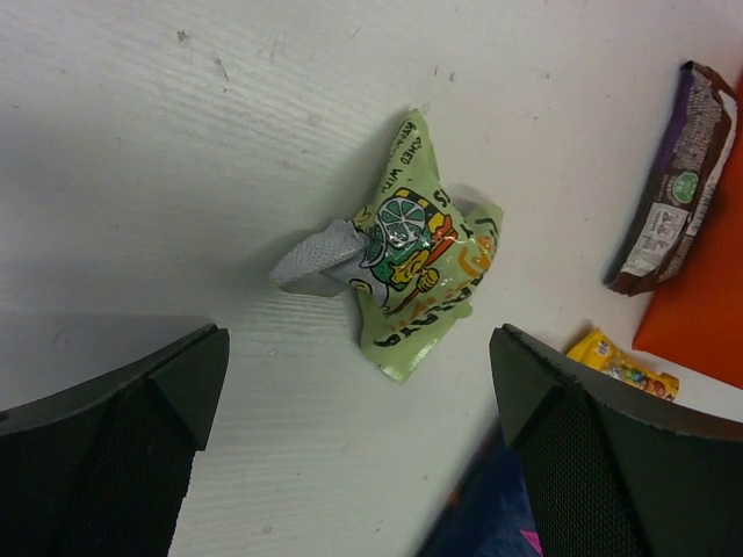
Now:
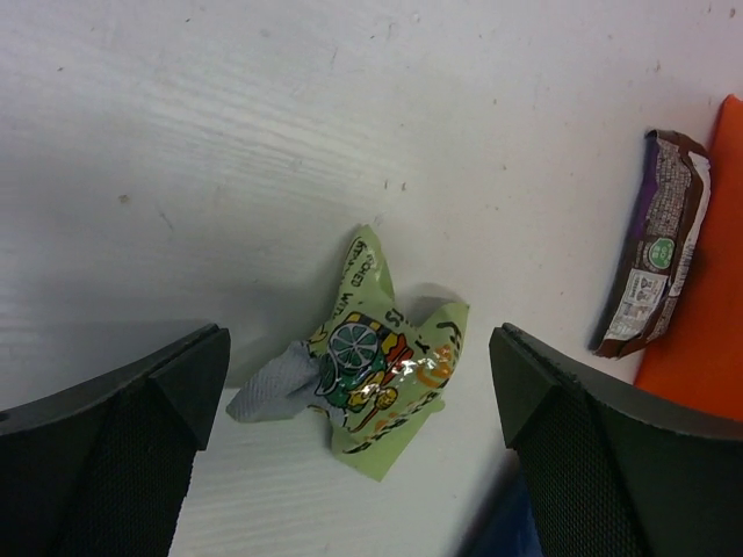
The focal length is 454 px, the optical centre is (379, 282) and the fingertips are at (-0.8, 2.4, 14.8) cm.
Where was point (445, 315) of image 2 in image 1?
[484, 212]
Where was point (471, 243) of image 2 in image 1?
[510, 149]
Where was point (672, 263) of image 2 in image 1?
[694, 199]
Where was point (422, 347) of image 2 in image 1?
[466, 231]
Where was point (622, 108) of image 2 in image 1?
[662, 34]
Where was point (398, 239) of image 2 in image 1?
[443, 131]
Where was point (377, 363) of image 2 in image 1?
[423, 241]
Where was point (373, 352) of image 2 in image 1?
[420, 228]
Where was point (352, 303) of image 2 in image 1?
[401, 179]
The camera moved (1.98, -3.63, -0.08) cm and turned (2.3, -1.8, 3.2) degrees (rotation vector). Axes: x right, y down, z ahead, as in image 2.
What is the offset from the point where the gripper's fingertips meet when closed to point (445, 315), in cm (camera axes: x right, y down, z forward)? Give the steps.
In image 1: (484, 212)
Lens distortion: small
With the camera's turn undone = (484, 212) rotated by (-2.3, 1.8, -3.2) degrees = (495, 224)
Parallax in y = 224 - 315 = -91 px
Pixels from centre = 224 - 282 = -58 px
Depth = (focal length * move down - pixels from centre * move ahead) / parallax = (454 * (-3.63) - (-58) * (-0.08)) / (-91) = (-1648.02 - 4.64) / (-91) = -1652.66 / (-91) = 18.2 cm
Right of the camera = (x - centre x) * depth / focal length = (445 - 379) * 18.2 / 454 = 2.6 cm
Down from the camera = (y - centre y) * depth / focal length = (315 - 282) * 18.2 / 454 = 1.3 cm
From the fingertips = (right, down, depth) - fingertips = (2.6, 1.3, 18.2) - (-0.8, 2.4, 14.8) = (3.4, -1.1, 3.4) cm
Is that point where the fingertips would close? no
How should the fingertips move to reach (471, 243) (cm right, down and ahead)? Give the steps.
In image 1: (510, 149)
Lens distortion: small
With the camera's turn undone = (510, 149) rotated by (-2.3, 1.8, -3.2) degrees = (517, 160)
Parallax in y = 160 - 243 = -83 px
Pixels from centre = 160 - 282 = -122 px
Depth = (focal length * move down - pixels from centre * move ahead) / parallax = (454 * (-3.63) - (-122) * (-0.08)) / (-83) = (-1648.02 - 9.76) / (-83) = -1657.78 / (-83) = 20.0 cm
Right of the camera = (x - centre x) * depth / focal length = (471 - 379) * 20.0 / 454 = 4.1 cm
Down from the camera = (y - centre y) * depth / focal length = (243 - 282) * 20.0 / 454 = -1.7 cm
From the fingertips = (right, down, depth) - fingertips = (4.1, -1.7, 20.0) - (-0.8, 2.4, 14.8) = (4.9, -4.1, 5.2) cm
Is that point where the fingertips would close? no
